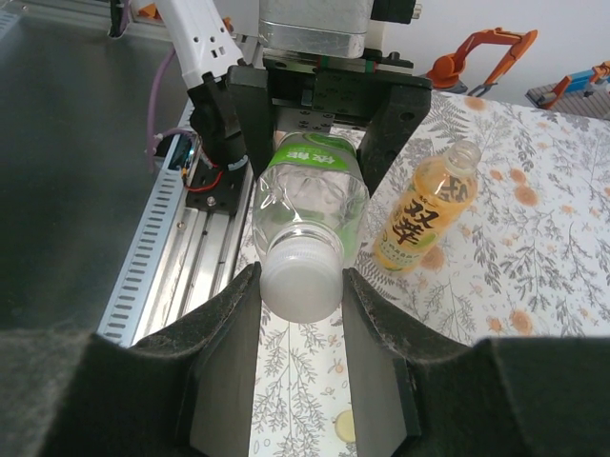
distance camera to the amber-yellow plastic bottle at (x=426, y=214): 0.37 m.
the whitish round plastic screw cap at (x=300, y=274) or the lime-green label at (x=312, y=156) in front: The whitish round plastic screw cap.
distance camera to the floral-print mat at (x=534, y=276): 0.52 m.
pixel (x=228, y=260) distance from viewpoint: 0.47 m.
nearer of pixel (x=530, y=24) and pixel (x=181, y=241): Pixel (x=181, y=241).
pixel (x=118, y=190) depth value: 0.51 m.
